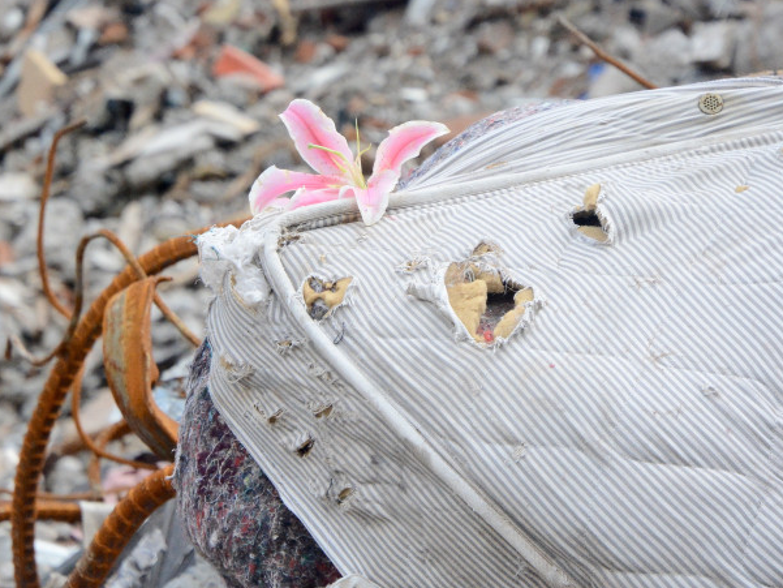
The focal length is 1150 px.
Compute the depth of the lily petal @ [283, 185] in camera coordinates. Use centimeters.
Answer: 92.8 centimeters
What's the actual width across the torn hole in mattress @ [486, 296]? Use centimeters.
Answer: 6.3 centimeters
The pink lily flower or the rusty rebar @ [56, 402]: which one is nearer the camera?
Answer: the pink lily flower
